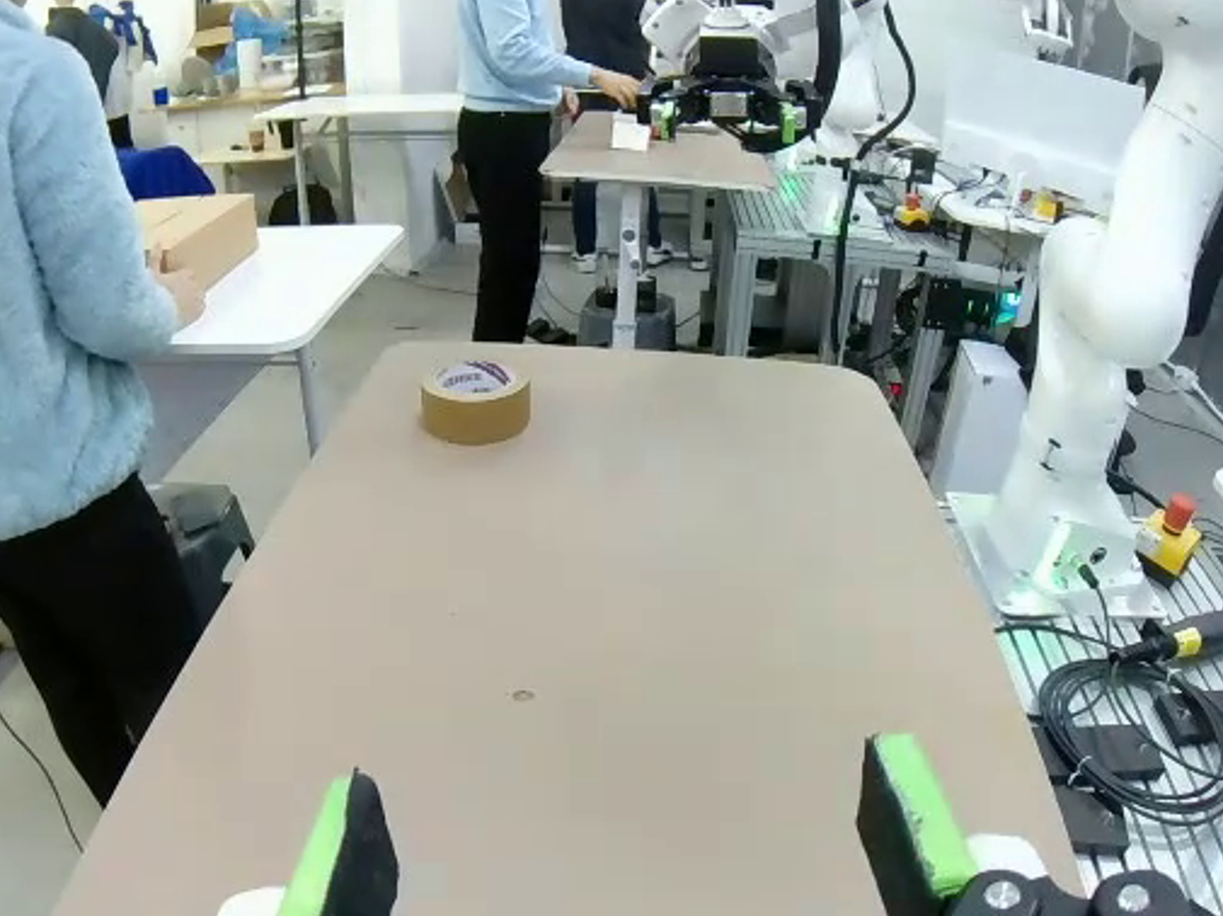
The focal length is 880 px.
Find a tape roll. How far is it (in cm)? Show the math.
Pixel: (475, 398)
Endpoints: (420, 402), (529, 402)
Apparent size = 529 - 420 = 109 px
True size ≈ 10.8 cm
Distance = focal length · true size / apparent size = 880 · 10.8 / 109 = 87.2 cm
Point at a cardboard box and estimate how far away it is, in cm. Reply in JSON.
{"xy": [194, 233], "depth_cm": 121.5}
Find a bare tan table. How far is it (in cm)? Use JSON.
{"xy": [611, 609], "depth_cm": 64.2}
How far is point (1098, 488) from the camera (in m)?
0.85
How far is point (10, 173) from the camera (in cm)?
59.4
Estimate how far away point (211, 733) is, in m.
0.53
